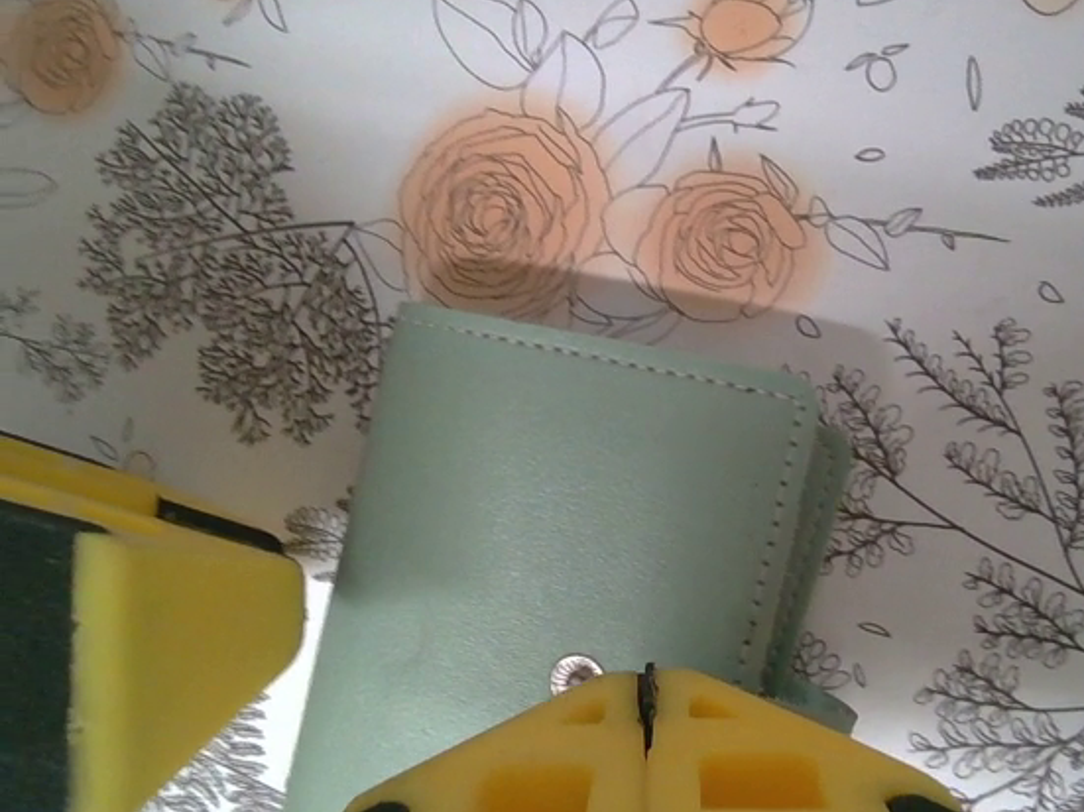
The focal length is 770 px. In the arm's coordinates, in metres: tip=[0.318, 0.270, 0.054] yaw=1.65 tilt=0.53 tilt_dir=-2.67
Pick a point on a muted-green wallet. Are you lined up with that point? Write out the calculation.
Muted-green wallet: at (604, 502)
Where the gripper would land: (673, 667)
Offset right in the picture ≈ -0.010 m
Offset up in the picture ≈ 0.024 m
Picture right, in the arm's axes = (cos(yaw), sin(yaw)) = (cos(1.65), sin(1.65)) = (-0.079, 0.997)
Picture up, in the arm's axes = (-sin(yaw), cos(yaw)) = (-0.997, -0.079)
Move = offset right × picture right + offset up × picture up = -0.010 × (-0.079, 0.997) + 0.024 × (-0.997, -0.079) = (-0.023, -0.012) m
New position = tip + move = (0.318, 0.270) + (-0.023, -0.012) = (0.295, 0.258) m
Distance to move = √((-0.023)² + (-0.012)²) = 0.026 m
Lined up (within 0.02 m)? 0.026 ≥ 0.02, so no
